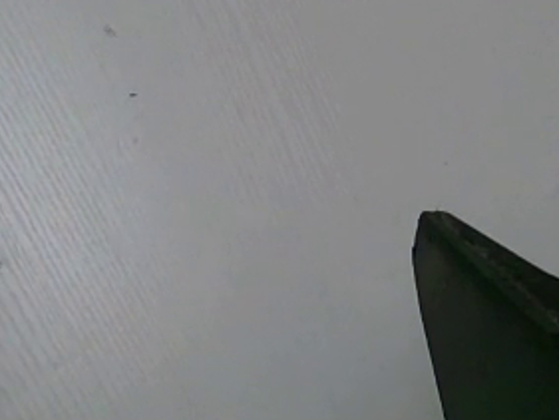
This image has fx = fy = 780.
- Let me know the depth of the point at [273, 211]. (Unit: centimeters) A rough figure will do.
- 37 centimeters.
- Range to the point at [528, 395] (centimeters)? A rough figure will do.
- 10 centimeters.
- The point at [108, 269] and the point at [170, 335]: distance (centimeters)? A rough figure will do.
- 4 centimeters.
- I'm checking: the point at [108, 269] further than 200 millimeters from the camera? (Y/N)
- Y.
